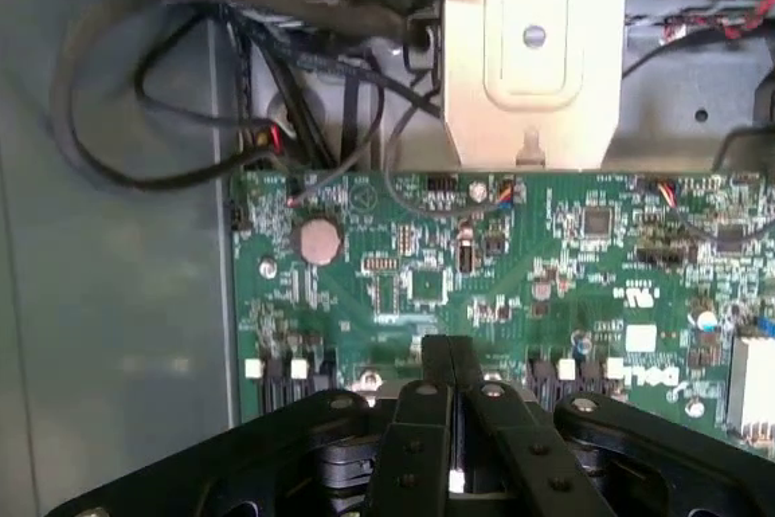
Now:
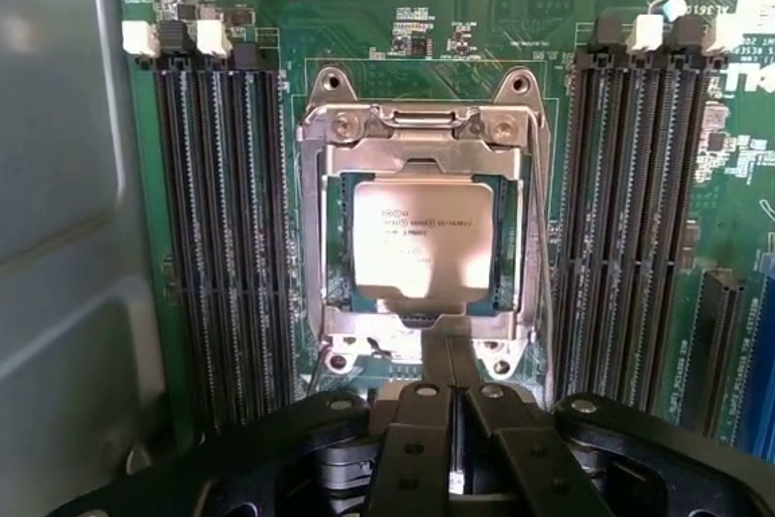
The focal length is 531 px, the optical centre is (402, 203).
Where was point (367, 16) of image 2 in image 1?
[393, 341]
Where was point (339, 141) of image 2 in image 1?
hidden
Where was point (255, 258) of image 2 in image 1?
hidden
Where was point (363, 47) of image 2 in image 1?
[390, 358]
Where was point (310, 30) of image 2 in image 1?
[357, 348]
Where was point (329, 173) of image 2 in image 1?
hidden
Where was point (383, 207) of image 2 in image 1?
hidden
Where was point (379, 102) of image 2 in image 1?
hidden
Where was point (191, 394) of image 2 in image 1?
out of view
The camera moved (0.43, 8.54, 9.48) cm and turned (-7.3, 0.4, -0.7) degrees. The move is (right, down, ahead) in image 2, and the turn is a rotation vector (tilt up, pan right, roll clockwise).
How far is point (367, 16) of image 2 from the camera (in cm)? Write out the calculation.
Same point in image 1: (393, 341)
Lens distortion: small
With the camera's turn undone = (393, 341) rotated by (7.3, -0.4, 0.7) degrees = (388, 271)
Parallax in y = 271 − 16 = 255 px
Pixels from centre = 271 − 203 = 68 px
Depth = (focal length × move down − pixels from centre × move ahead) ÷ parallax = (531 × 8.54 − 68 × 9.48) ÷ 255 = (4534.74 − 644.64) ÷ 255 = 3890.1 ÷ 255 = 15.3 cm
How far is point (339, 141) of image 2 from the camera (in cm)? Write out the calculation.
Same point in image 1: hidden, so can't triangulate
Depth ≈ 15.6 cm
